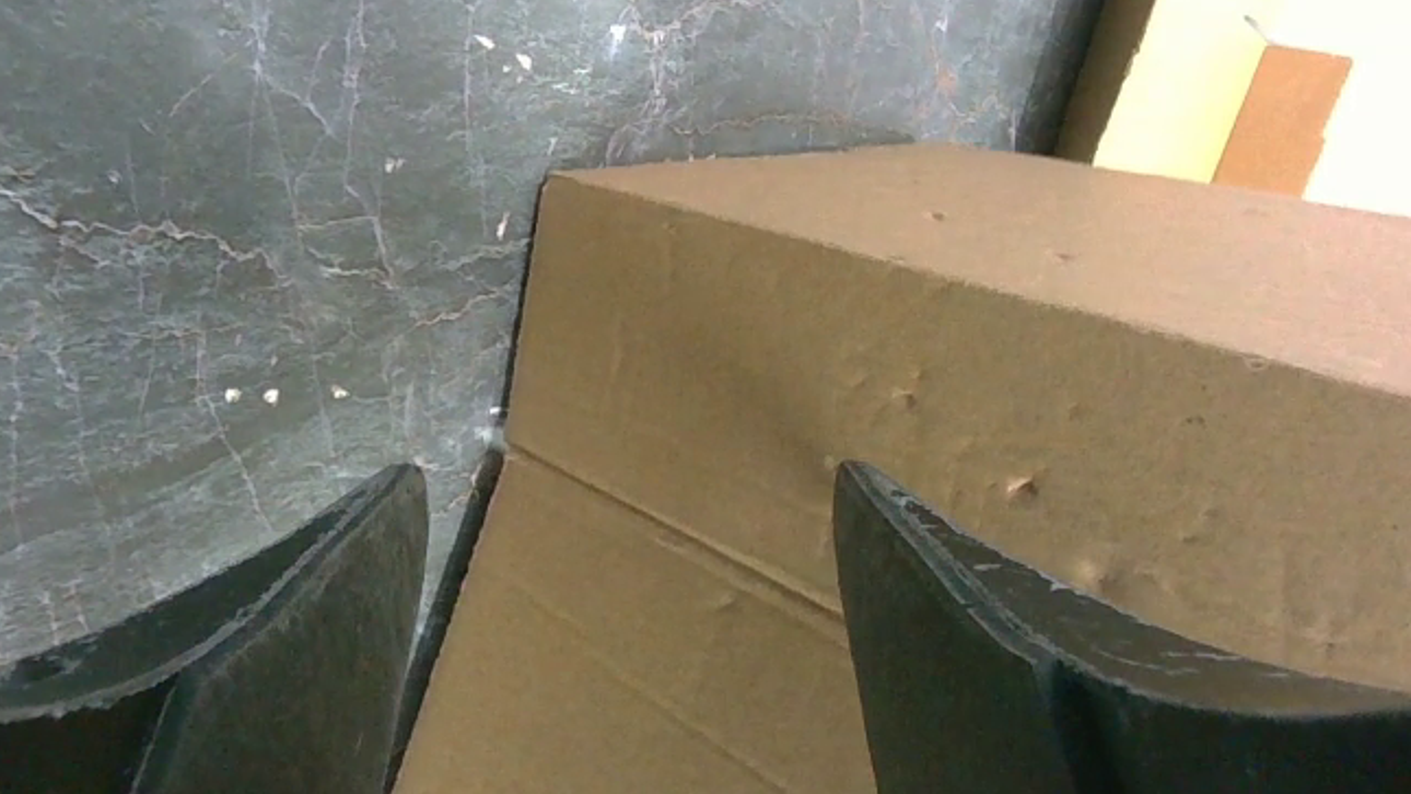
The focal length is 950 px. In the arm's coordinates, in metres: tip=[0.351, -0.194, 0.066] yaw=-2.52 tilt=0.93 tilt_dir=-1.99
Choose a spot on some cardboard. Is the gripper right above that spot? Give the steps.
Cardboard: pixel (1199, 383)
Where the gripper would land: (404, 375)
Error right in the image ≈ 0.037 m
Error up in the image ≈ 0.025 m
Image right, in the arm's axes = (cos(yaw), sin(yaw)) = (cos(-2.52), sin(-2.52)) = (-0.813, -0.582)
Image up, in the arm's axes = (-sin(yaw), cos(yaw)) = (0.582, -0.813)
Move = error right × image right + error up × image up = 0.037 × (-0.813, -0.582) + 0.025 × (0.582, -0.813) = (-0.016, -0.042) m
New position = tip + move = (0.351, -0.194) + (-0.016, -0.042) = (0.335, -0.236) m
Length of the move = √((-0.016)² + (-0.042)²) = 0.045 m
Lined up (within 0.02 m)? 0.045 ≥ 0.02, so no
